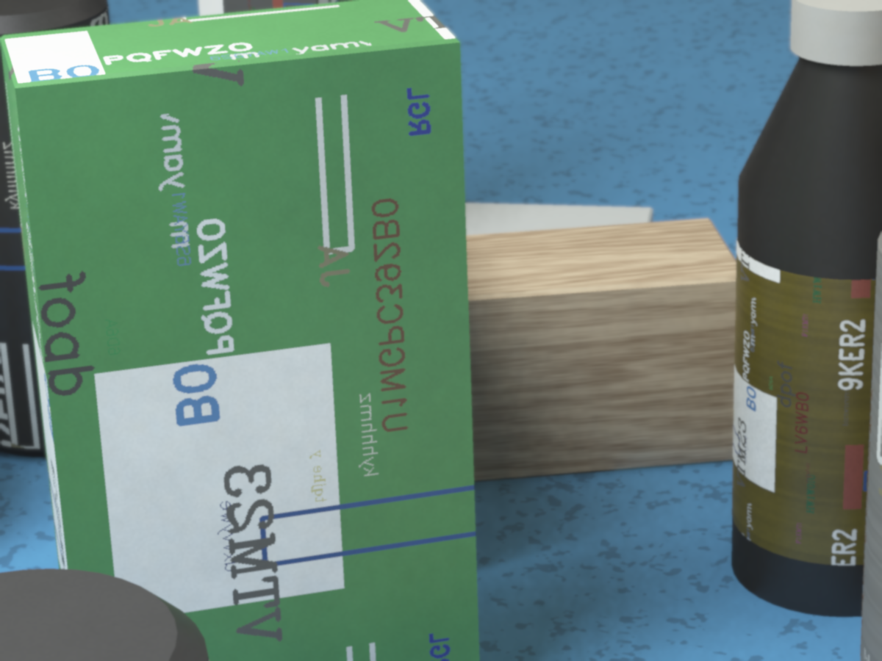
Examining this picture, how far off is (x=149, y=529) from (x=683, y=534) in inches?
7.08

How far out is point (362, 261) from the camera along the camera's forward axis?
19.50 inches

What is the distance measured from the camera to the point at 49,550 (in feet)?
2.084

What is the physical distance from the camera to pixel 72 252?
478mm

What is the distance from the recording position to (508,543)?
0.630 metres

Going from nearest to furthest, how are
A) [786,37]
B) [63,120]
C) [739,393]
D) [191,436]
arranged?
1. [63,120]
2. [191,436]
3. [739,393]
4. [786,37]

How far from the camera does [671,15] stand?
1107mm

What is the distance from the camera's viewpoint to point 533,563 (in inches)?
24.38

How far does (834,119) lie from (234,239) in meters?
0.152

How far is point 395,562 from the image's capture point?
525mm

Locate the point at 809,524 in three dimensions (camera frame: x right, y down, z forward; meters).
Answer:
(0.092, 0.048, 0.580)

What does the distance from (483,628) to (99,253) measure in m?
0.164

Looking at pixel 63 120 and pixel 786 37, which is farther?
pixel 786 37

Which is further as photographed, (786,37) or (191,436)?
(786,37)

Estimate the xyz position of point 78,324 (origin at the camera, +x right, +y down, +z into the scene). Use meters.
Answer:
(-0.075, -0.001, 0.485)

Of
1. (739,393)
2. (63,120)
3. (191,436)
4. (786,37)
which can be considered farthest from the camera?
(786,37)

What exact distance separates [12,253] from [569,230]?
0.161 metres

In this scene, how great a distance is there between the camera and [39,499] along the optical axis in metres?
0.664

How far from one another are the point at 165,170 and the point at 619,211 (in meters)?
0.322

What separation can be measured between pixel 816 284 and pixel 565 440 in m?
0.126

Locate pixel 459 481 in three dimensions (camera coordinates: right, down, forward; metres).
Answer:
(0.004, 0.034, 0.521)

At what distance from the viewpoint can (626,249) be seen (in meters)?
0.670
